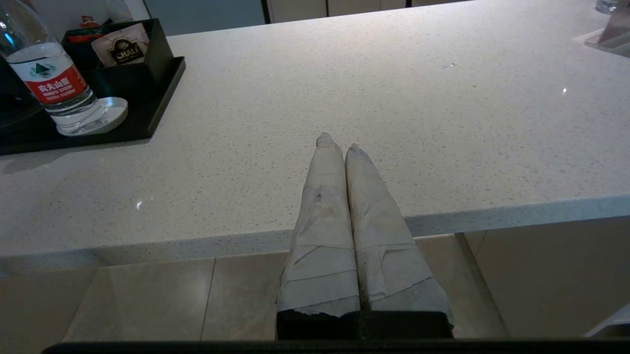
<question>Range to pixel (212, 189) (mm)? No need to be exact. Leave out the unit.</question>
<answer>352</answer>
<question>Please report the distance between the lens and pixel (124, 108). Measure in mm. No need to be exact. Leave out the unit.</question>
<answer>461</answer>
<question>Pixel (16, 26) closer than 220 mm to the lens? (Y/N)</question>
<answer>N</answer>
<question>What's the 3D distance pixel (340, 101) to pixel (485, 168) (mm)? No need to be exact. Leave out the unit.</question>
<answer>211</answer>
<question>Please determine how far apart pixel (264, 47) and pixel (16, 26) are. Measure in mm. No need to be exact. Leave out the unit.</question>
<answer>353</answer>
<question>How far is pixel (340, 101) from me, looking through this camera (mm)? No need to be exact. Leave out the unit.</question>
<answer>447</answer>
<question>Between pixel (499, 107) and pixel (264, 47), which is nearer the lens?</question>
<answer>pixel (499, 107)</answer>
